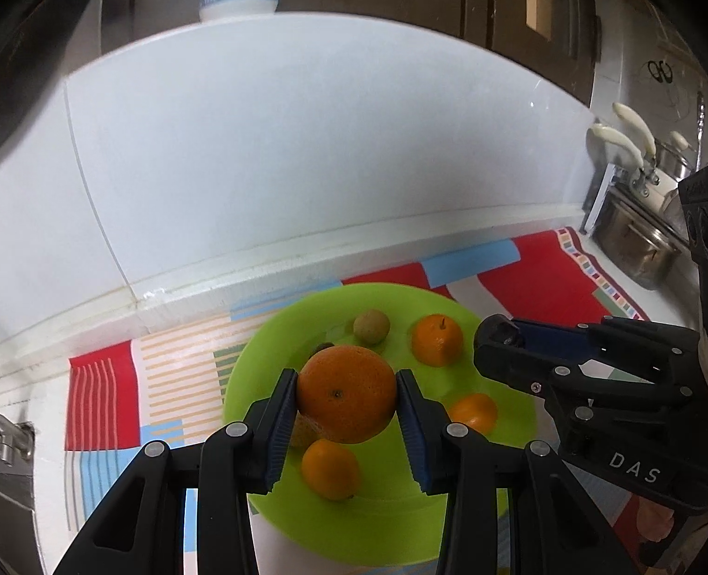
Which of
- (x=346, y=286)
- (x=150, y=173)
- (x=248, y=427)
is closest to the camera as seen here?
(x=248, y=427)

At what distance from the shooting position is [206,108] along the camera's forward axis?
0.141 meters

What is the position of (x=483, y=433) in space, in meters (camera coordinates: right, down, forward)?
(0.085, 0.093, 0.154)

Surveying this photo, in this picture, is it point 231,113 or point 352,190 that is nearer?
point 231,113

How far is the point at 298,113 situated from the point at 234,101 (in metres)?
0.046

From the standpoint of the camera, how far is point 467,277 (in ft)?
0.972

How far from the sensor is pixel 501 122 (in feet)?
0.779

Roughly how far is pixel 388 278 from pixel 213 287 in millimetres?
158

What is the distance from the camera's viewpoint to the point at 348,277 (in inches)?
10.51

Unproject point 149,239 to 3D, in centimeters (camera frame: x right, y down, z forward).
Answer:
(-15.7, -3.9, 17.6)

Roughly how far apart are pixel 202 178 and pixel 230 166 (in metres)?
0.022

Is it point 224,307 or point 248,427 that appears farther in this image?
point 224,307

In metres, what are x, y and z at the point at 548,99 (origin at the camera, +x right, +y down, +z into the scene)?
(0.241, -0.237, 0.233)

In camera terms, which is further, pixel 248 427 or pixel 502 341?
pixel 502 341

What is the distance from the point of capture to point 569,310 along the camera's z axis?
0.269 m

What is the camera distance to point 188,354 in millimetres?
202

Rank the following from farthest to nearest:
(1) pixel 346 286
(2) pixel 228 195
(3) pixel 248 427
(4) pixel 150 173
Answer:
(1) pixel 346 286, (2) pixel 228 195, (4) pixel 150 173, (3) pixel 248 427

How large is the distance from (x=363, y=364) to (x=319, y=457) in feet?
0.232

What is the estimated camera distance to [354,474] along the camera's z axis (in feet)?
0.426

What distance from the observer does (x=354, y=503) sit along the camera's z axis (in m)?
0.130

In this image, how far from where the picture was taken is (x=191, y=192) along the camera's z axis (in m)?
0.173

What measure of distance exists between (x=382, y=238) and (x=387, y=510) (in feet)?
0.735

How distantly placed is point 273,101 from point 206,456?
0.653ft
